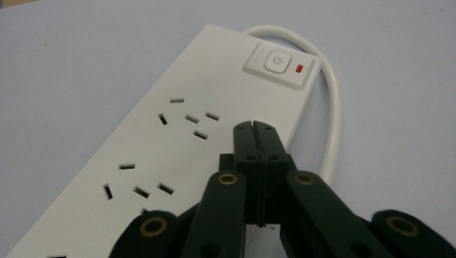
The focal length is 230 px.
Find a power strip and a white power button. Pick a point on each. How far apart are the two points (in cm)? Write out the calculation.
Power strip: pixel (238, 79), depth ≈ 14.1 cm
White power button: pixel (279, 58), depth ≈ 14.5 cm
Gap across the image ≈ 2.9 cm
Depth gap = 14.5 - 14.1 = 0.4 cm
Straight-line distance = sqrt(gap across the image^2 + depth gap^2) = sqrt(2.9^2 + 0.4^2) = 2.9 cm
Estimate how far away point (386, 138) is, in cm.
14.5
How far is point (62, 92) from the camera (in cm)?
17.1
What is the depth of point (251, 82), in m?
0.139
